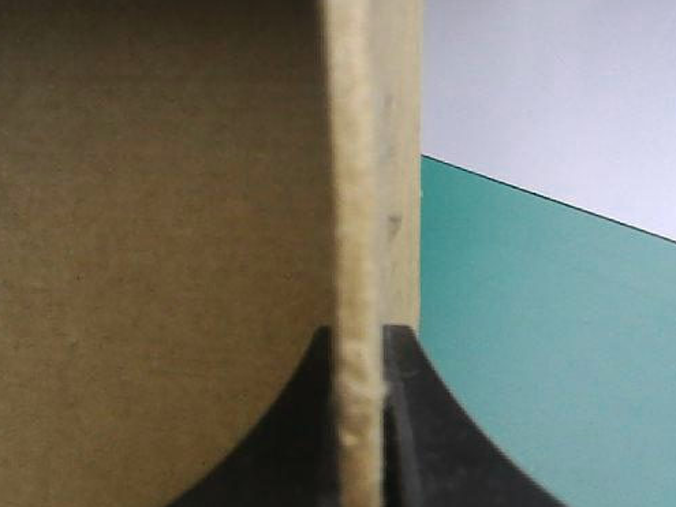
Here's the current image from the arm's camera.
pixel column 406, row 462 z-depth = 7.9 cm
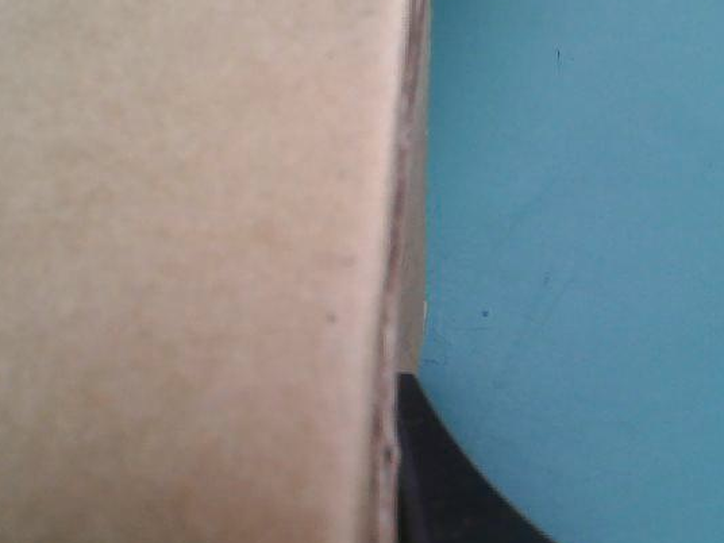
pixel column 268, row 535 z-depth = 6.4 cm
